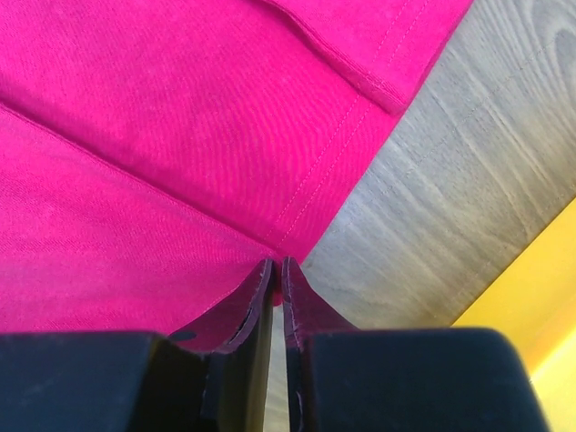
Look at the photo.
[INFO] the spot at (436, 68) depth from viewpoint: 164 millimeters
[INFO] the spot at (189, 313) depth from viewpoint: 167 millimeters
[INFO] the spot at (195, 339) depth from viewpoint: 70 millimeters
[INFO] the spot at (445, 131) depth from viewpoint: 171 millimeters
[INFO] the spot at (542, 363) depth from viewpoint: 129 millimeters
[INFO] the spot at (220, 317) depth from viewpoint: 85 millimeters
